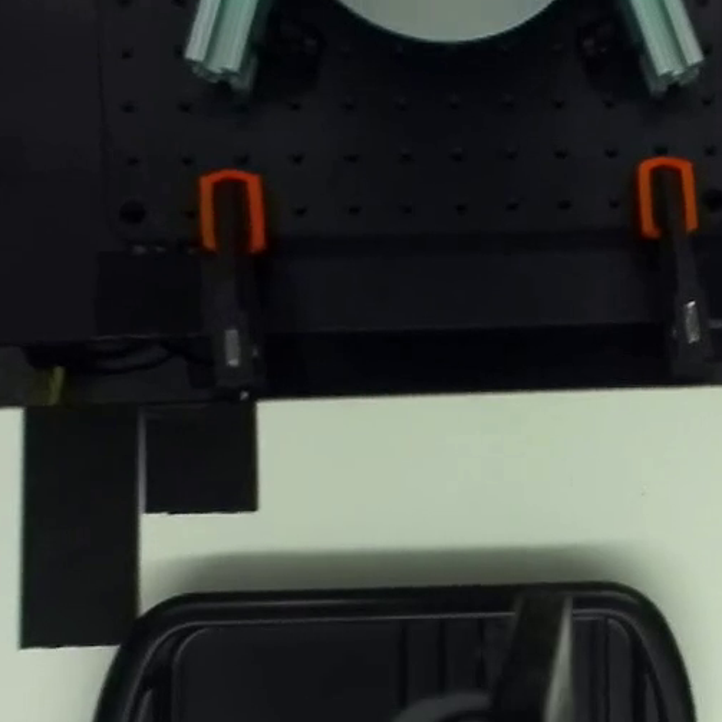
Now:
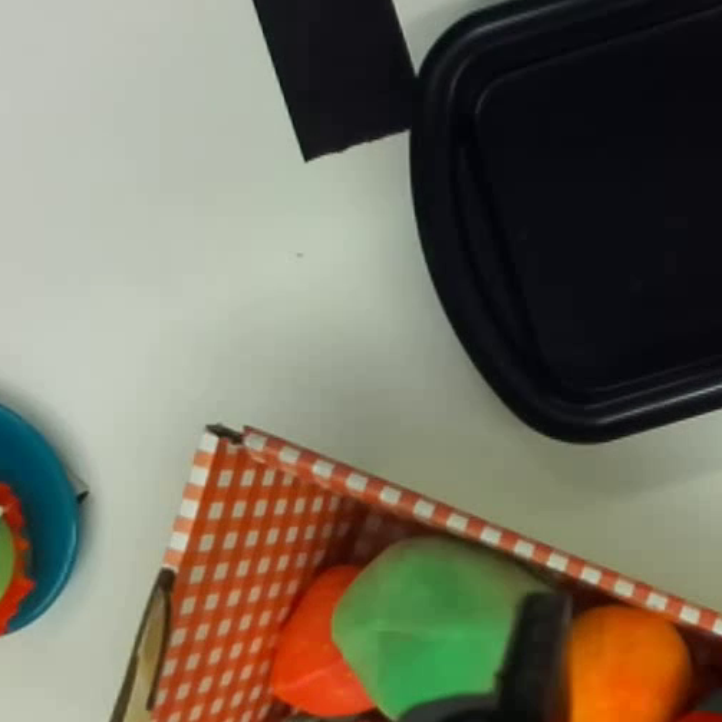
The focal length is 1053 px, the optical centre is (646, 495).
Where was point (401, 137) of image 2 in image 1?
[110, 649]
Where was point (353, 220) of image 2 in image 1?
[40, 702]
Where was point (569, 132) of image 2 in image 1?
[249, 684]
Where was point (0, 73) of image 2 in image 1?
out of view
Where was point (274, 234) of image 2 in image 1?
out of view
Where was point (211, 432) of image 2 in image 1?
out of view
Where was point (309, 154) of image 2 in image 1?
[25, 643]
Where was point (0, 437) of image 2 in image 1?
out of view
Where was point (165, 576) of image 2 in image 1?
out of view
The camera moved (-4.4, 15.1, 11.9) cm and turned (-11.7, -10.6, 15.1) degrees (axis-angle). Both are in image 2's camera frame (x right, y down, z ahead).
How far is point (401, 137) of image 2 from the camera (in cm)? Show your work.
Match in image 1: (110, 649)
Lens distortion: small
With the camera's turn undone = (110, 649) rotated by (11.7, 10.6, -15.1) degrees = (368, 530)
Disparity in y = 530 − 137 = 393 px
Pixels from centre = 530 − 495 = 35 px
Depth = (focal length × move down − pixels from centre × move ahead) / disparity = (1053 × 15.1 − 35 × 11.9) / 393 = (15900.3 − 416.5) / 393 = 15483.8 / 393 = 39.4 cm
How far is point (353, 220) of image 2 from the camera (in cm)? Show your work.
Match in image 1: (40, 702)
Lens distortion: small
With the camera's turn undone = (40, 702) rotated by (11.7, 10.6, -15.1) degrees = (327, 589)
Disparity in y = 589 − 220 = 369 px
Pixels from centre = 589 − 495 = 94 px
Depth = (focal length × move down − pixels from centre × move ahead) / disparity = (1053 × 15.1 − 94 × 11.9) / 369 = (15900.3 − 1118.6) / 369 = 14781.7 / 369 = 40.1 cm
